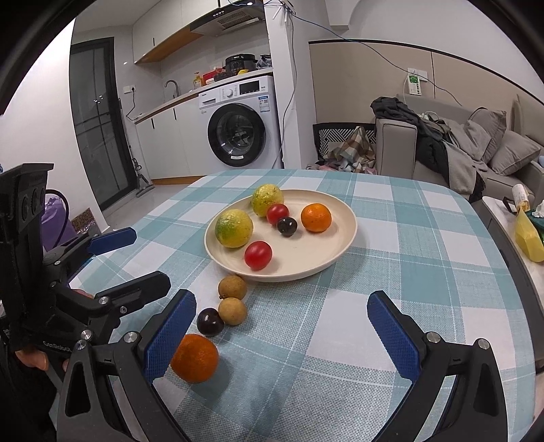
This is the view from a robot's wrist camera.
**Question:** I'm trying to figure out if the dark plum seen at (210, 321) or the orange seen at (194, 358) is closer to the camera. Which?
**Answer:** the orange

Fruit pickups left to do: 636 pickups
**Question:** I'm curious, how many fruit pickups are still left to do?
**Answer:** There are 636 pickups left to do.

**Question:** camera to the spot at (156, 194) distance pls
**Answer:** about 199.6 cm

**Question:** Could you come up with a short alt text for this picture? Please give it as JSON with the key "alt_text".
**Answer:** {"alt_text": "A black gripper reaches over a table with fruit on and beside a pale plate, with a kitchen area and a grey sofa behind."}

**Question:** So is the spot at (288, 361) further from the camera than 24 cm, would you say?
**Answer:** no

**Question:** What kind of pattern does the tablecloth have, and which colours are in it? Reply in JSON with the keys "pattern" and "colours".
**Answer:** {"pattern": "checked", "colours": ["blue", "white"]}

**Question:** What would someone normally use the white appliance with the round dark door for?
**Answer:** It is normally used for washing clothes.

